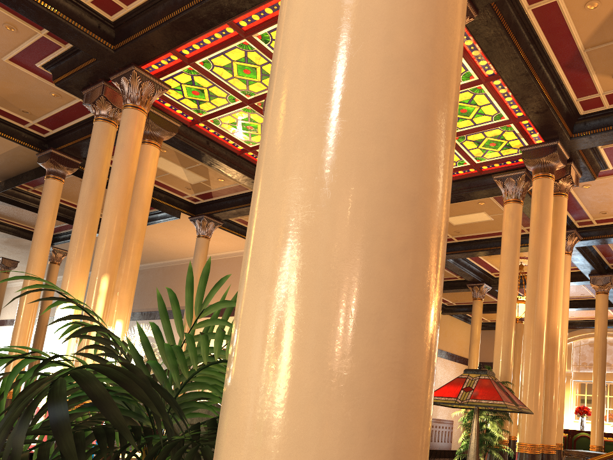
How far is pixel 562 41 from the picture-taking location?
7.60m

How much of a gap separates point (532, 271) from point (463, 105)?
9.62 feet

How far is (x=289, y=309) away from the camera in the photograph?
2.62 ft

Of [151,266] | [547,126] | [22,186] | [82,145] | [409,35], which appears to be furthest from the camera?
[151,266]

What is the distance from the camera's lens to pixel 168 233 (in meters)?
18.7

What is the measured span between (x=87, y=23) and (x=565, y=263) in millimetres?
10679

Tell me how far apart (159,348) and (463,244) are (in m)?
14.9

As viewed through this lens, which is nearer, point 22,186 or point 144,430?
point 144,430

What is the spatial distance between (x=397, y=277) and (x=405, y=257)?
1.4 inches

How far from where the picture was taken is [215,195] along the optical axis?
1459cm

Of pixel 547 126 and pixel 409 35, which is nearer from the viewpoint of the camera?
pixel 409 35

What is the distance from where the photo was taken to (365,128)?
34.2 inches

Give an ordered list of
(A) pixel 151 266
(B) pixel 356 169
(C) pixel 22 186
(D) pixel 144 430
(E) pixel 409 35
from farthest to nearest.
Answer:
(A) pixel 151 266
(C) pixel 22 186
(D) pixel 144 430
(E) pixel 409 35
(B) pixel 356 169

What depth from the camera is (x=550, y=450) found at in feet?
27.8

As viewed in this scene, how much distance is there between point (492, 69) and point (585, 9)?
1.51 meters

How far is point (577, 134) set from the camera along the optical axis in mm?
9141

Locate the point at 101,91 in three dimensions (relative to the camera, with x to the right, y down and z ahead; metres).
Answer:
(-3.23, -2.10, 9.54)

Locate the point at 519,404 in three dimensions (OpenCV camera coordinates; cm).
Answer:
(76, 61, 184)

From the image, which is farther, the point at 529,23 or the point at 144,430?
the point at 529,23

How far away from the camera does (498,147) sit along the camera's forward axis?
1036 cm

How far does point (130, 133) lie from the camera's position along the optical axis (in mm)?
8985

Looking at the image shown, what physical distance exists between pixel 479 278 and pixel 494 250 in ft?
10.5

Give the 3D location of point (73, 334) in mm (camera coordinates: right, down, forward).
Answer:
(-530, 242, 1305)
